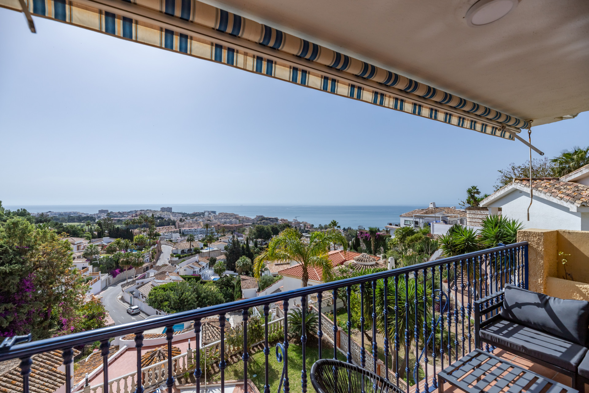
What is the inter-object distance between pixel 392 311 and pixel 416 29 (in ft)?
17.5

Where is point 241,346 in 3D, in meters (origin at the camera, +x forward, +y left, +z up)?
(9.62, 2.04, -5.80)

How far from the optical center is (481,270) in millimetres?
2164

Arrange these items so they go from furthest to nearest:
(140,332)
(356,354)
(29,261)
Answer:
(29,261)
(356,354)
(140,332)

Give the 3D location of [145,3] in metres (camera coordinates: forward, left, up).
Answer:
(1.09, 0.65, 0.84)

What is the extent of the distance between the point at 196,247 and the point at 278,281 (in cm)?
3222

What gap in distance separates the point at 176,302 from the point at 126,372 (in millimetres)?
11586

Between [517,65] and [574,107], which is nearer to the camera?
[517,65]

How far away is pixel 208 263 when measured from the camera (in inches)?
1526

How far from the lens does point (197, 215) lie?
7738cm

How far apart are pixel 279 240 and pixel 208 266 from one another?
110 ft

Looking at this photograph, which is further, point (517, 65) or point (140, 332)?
point (517, 65)

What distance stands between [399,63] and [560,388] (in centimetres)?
220

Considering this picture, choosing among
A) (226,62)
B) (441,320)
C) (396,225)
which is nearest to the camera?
(226,62)

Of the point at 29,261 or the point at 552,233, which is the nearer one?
the point at 552,233

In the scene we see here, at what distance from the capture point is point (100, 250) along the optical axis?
3762 cm

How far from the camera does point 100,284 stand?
32.2m

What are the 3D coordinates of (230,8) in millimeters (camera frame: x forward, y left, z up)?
(1363, 353, 1032)

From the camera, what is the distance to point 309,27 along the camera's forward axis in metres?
1.54

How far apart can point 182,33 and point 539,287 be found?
436 cm

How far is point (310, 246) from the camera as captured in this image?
933 centimetres

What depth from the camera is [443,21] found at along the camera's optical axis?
150 cm

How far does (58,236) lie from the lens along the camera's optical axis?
16562 mm
